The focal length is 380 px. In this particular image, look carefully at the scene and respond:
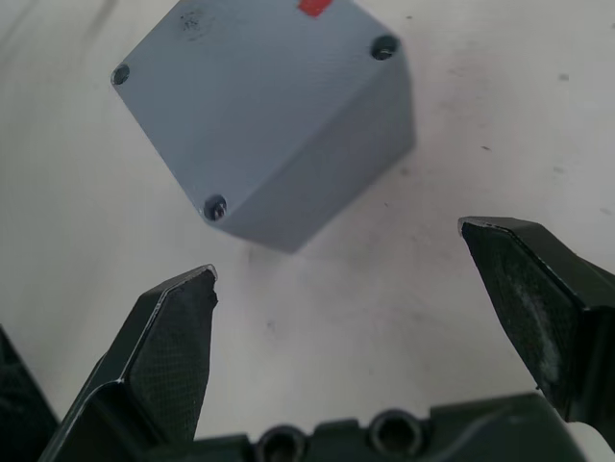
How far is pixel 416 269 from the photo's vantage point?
13.9 centimetres

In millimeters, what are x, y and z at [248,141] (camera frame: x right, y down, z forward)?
(-17, -25, 105)

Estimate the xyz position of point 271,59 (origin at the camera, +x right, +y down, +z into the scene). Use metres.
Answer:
(-0.011, -0.050, 0.110)

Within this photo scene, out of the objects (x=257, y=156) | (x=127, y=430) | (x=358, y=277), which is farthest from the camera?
(x=358, y=277)

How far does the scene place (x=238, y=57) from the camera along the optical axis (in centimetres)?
11.4

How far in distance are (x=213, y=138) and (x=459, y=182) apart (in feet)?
0.302

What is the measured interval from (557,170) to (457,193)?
0.036m

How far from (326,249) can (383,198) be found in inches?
1.21

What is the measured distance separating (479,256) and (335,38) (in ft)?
0.232

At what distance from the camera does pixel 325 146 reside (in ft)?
0.350

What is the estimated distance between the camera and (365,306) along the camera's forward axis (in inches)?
5.55

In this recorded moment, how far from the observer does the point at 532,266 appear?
0.071m

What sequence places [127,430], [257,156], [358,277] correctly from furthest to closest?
[358,277] → [257,156] → [127,430]

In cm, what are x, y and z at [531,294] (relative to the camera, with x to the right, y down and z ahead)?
(4.3, 1.2, 7.2)

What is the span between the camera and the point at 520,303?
76mm

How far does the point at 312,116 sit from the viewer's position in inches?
3.95

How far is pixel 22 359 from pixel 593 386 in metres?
0.228

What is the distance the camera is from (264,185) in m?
0.101

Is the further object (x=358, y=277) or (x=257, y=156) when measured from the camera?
(x=358, y=277)

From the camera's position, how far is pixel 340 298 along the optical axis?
0.144m

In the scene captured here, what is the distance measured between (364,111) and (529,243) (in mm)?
57

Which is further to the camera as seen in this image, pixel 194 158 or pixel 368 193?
pixel 368 193

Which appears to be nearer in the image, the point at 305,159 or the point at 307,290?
the point at 305,159
